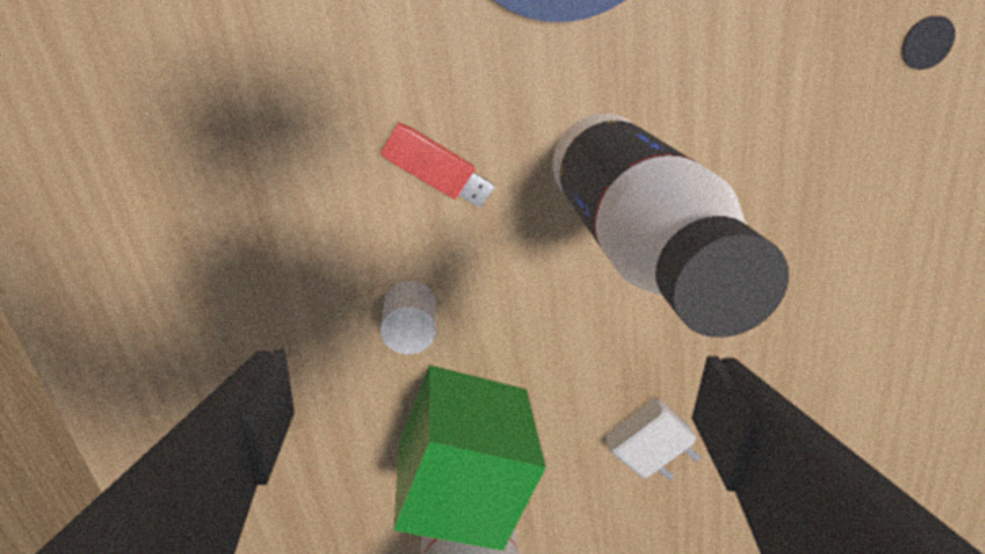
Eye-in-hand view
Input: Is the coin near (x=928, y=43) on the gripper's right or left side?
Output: Right.
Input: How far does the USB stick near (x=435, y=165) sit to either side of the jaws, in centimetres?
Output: 2.0 centimetres left.
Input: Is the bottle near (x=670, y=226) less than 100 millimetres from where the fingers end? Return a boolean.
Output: True
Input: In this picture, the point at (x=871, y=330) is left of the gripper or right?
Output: Right.
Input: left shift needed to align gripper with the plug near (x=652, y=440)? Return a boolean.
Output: False
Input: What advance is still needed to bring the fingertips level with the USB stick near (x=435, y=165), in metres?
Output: 0.145 metres.
